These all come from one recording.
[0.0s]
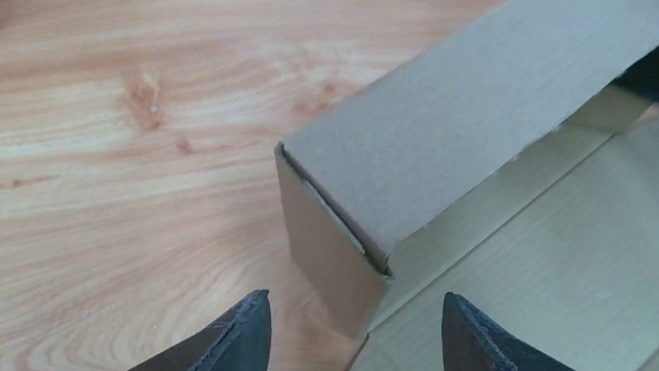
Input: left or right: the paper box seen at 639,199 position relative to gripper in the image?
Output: Right.
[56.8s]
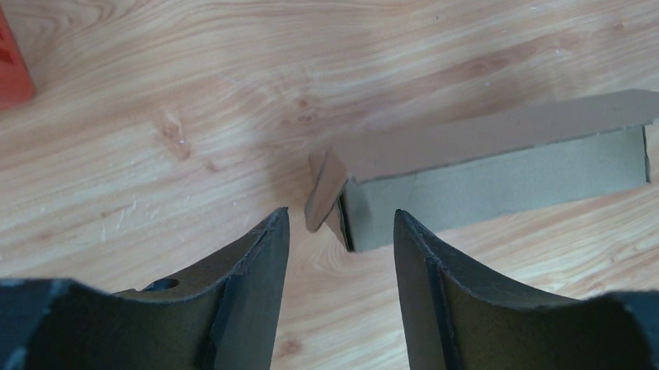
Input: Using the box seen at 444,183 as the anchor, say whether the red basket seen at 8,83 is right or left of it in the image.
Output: Left.
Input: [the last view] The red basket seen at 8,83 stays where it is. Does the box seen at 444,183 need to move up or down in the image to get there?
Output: Up.
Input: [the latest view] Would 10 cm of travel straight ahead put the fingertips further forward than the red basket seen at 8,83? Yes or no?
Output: Yes.
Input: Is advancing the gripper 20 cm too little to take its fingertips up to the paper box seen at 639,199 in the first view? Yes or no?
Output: No.
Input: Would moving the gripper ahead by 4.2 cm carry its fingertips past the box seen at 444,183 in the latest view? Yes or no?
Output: Yes.
